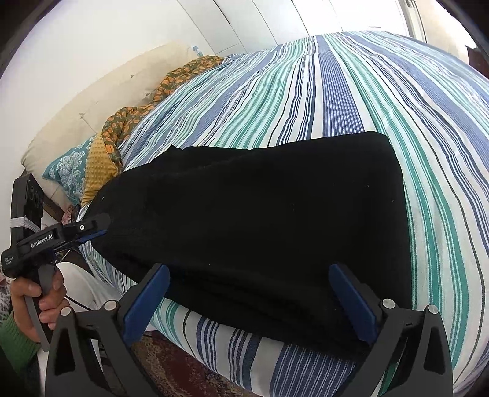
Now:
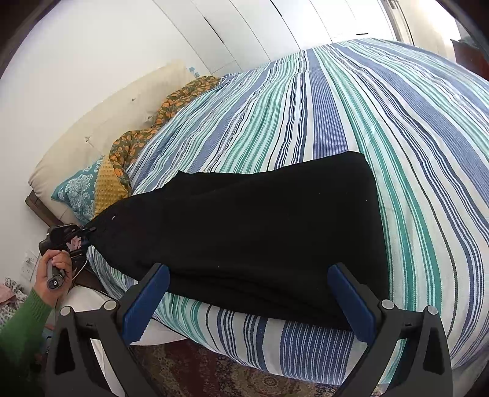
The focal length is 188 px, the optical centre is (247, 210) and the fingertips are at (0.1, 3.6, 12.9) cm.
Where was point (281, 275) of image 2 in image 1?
[283, 285]
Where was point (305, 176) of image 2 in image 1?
[317, 153]
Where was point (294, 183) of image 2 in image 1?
[304, 164]
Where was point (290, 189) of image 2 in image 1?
[296, 168]
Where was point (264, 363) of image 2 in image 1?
[250, 386]
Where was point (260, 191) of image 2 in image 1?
[263, 171]
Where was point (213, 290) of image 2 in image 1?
[198, 294]
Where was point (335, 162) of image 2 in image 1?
[353, 141]
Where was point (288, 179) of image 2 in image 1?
[295, 156]
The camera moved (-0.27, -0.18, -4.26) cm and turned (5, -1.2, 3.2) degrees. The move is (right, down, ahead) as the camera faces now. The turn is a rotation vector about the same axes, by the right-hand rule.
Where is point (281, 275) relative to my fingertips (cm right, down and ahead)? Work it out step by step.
Match in image 1: (283, 285)
Lens distortion: small
Without the rotation = (283, 285) rotated by (-5, 1.2, -3.2) degrees = (293, 303)
Parallax in y = 303 - 275 = 28 px
Pixels from centre = 303 - 210 = 93 px
Depth = (focal length × move down - pixels from centre × move ahead) / parallax = (188 × (-0.18) - 93 × (-4.26)) / 28 = (-33.84 - (-396.18)) / 28 = 362.34 / 28 = 12.9 cm
Right of the camera ≈ 2.5 cm
Down from the camera ≈ 4.8 cm
Offset = (right, down, depth) - fingertips = (2.5, 4.8, 12.9) - (0.1, 3.6, 12.9) = (2.4, 1.2, 0.0) cm
Is that point where the fingertips would close? maybe
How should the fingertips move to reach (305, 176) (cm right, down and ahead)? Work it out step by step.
Match in image 1: (317, 153)
Lens distortion: too large to triangulate
Depth by eye ≈ 18.0 cm
Right of the camera ≈ 5.8 cm
Down from the camera ≈ -3.4 cm
Offset = (right, down, depth) - fingertips = (5.8, -3.4, 18.0) - (0.1, 3.6, 12.9) = (5.7, -7.0, 5.1) cm
Is that point where the fingertips would close? no
